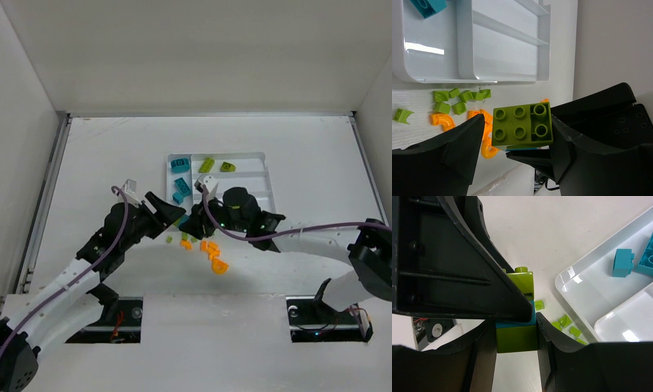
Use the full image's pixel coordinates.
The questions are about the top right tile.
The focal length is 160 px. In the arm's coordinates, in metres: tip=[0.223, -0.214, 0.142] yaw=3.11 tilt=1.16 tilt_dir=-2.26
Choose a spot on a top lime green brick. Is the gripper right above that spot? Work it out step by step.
Top lime green brick: pixel (521, 124)
Going straight down, the gripper lands at: (444, 108)
Error right in the picture: about -0.019 m, ignoring height (the point only appears right of the landing spot because of the viewpoint)
Error up in the picture: about -0.001 m
Picture right, in the arm's axes = (cos(yaw), sin(yaw)) = (cos(3.11), sin(3.11)) = (-1.000, 0.032)
Picture up, in the arm's axes = (-sin(yaw), cos(yaw)) = (-0.032, -1.000)
Move = error right * picture right + error up * picture up = -0.019 * (-1.000, 0.032) + (-0.001) * (-0.032, -1.000) = (0.019, 0.000) m
Target = tip + move = (0.223, -0.214) + (0.019, 0.000) = (0.242, -0.214) m
Length of the move = sqrt(0.019^2 + 0.000^2) = 0.019 m
Lined up (within 0.02 m)? 0.019 < 0.02, so yes
